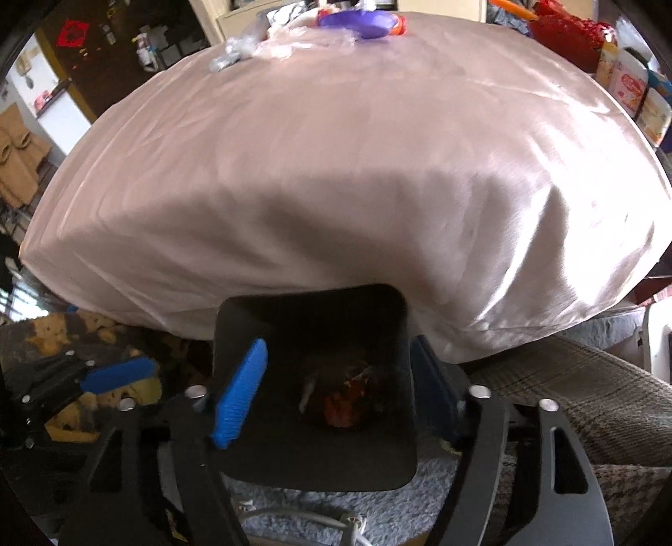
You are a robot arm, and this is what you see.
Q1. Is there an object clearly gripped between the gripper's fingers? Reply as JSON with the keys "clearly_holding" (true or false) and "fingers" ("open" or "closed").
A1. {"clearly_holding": false, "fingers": "open"}

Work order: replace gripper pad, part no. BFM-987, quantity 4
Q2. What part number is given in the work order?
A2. The part number is BFM-987.

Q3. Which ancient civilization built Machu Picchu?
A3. The Inca

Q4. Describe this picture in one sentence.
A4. A wide-angle view from a gripper shows a table covered with a shiny pale pink cloth, with a dark open container below its edge and assorted items along the far side.

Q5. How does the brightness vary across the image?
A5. The right side of the cloth is brightly lit, while the lower part of the scene is much darker.

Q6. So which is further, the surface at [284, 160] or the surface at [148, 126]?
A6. The surface at [148, 126]

